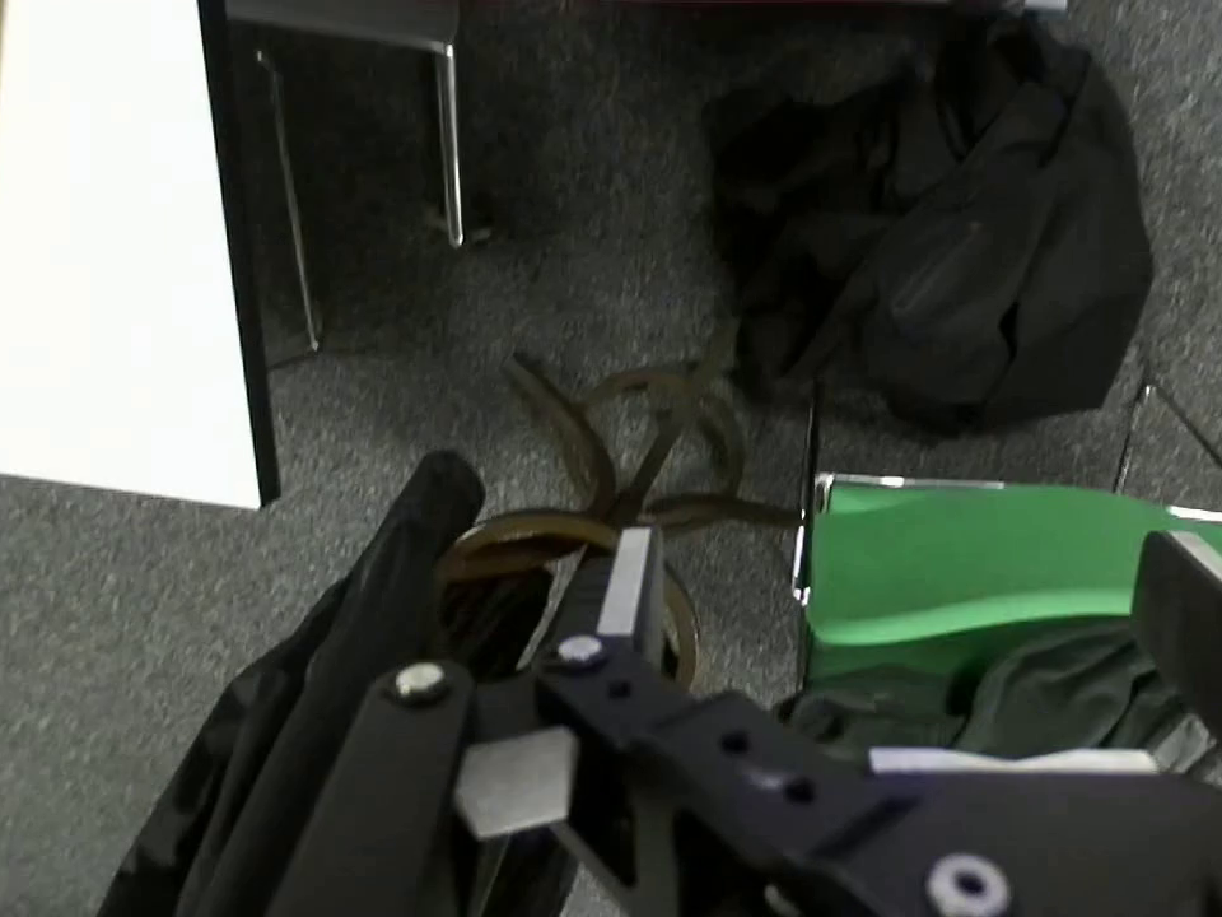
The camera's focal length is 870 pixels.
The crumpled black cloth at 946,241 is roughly 54cm across.
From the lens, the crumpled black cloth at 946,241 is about 106cm away.
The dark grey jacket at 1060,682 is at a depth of 100cm.
